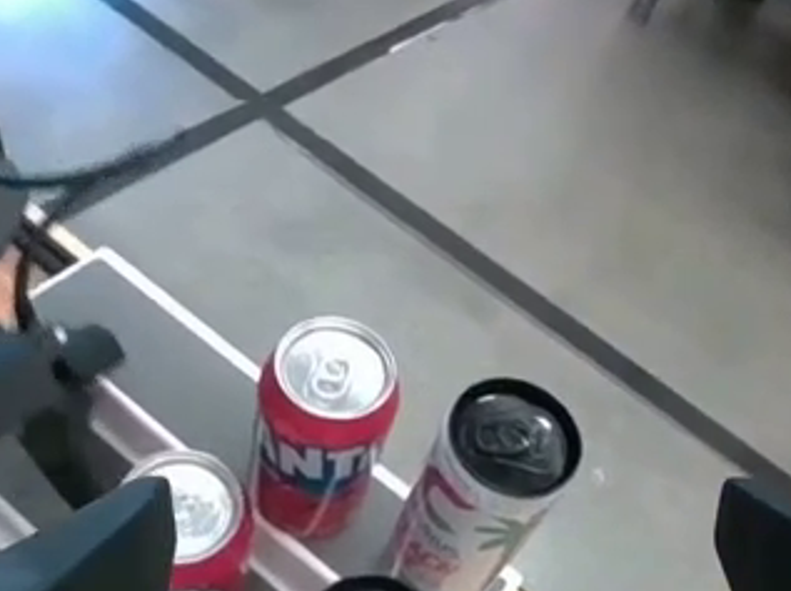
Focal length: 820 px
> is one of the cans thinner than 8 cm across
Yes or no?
Yes
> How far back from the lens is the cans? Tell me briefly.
I'd say 35.2 cm.
